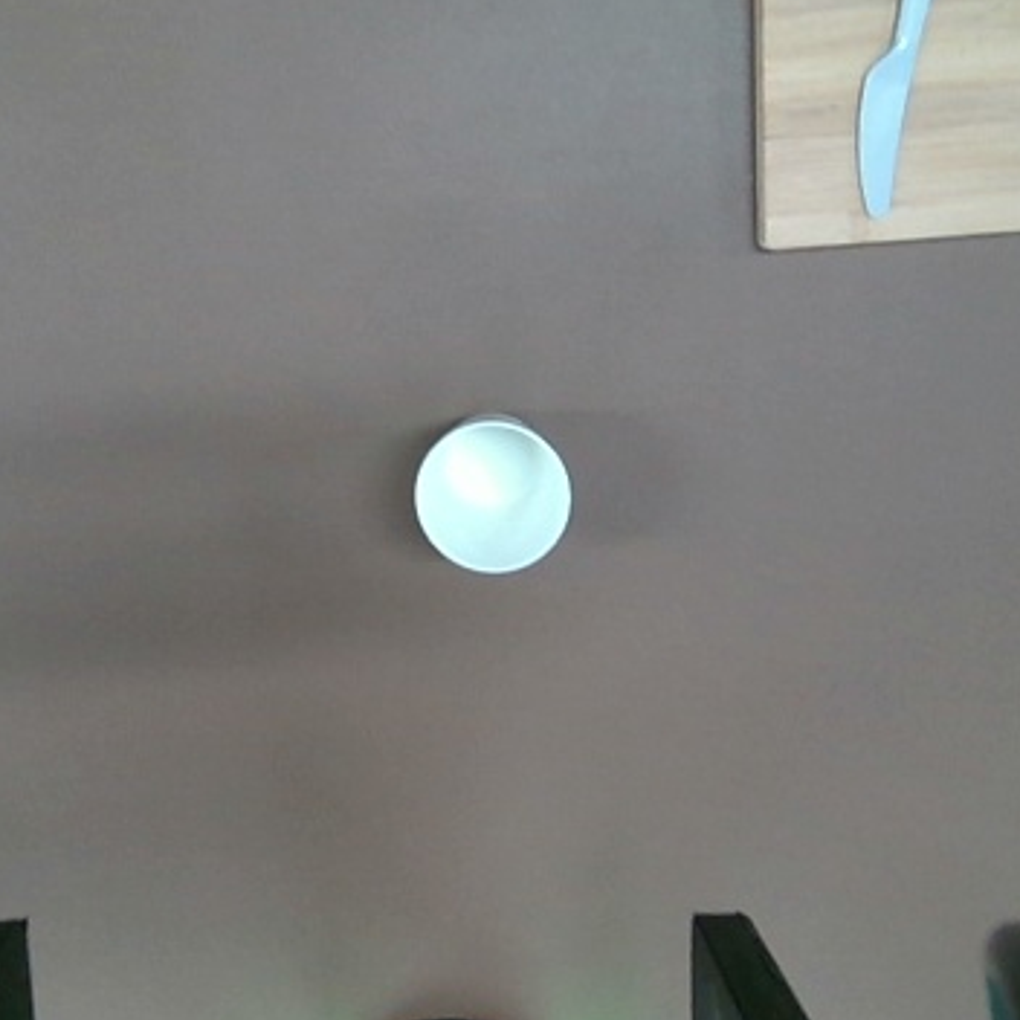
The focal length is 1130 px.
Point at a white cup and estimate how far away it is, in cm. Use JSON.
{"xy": [491, 479], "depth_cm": 59.5}
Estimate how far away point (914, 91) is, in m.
0.563
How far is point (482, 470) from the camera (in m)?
0.592
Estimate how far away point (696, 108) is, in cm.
57.7
